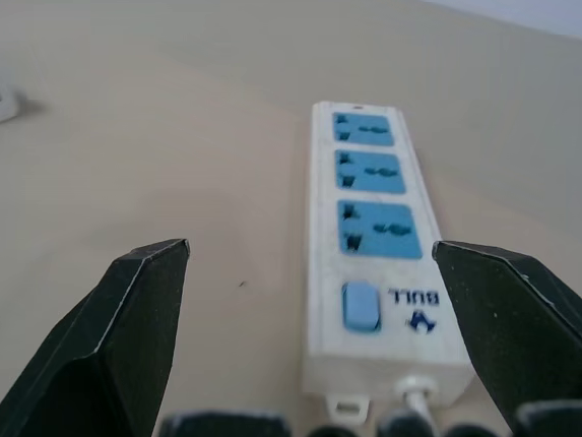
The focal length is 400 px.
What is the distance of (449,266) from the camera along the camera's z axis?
0.098m

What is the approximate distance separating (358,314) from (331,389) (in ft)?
0.103

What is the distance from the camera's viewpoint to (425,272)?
16.0cm

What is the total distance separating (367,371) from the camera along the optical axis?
0.451 ft

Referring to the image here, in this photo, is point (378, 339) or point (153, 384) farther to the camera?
point (378, 339)

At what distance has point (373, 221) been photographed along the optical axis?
0.181 m

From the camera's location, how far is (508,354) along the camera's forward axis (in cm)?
7.5

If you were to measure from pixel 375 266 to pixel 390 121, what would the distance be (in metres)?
0.120

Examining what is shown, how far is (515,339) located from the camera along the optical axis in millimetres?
73

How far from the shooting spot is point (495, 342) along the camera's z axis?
79mm

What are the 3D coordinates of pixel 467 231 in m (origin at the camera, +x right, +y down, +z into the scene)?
(0.094, 0.007, 0.216)

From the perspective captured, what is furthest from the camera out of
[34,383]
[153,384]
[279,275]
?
[279,275]

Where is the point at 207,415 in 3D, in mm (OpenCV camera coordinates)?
(-10, 25, 50)

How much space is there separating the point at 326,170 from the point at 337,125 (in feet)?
0.150

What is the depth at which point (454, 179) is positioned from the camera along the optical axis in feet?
0.813

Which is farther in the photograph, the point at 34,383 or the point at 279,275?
the point at 279,275

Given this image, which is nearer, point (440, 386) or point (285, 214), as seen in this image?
point (440, 386)

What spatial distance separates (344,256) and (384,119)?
0.119 metres

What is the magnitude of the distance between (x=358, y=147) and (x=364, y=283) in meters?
0.096

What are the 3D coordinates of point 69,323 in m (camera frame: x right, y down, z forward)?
(-0.035, 0.016, 0.062)

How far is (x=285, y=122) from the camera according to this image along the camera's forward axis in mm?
282

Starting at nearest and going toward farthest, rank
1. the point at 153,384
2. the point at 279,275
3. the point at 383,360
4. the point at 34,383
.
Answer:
1. the point at 34,383
2. the point at 153,384
3. the point at 383,360
4. the point at 279,275
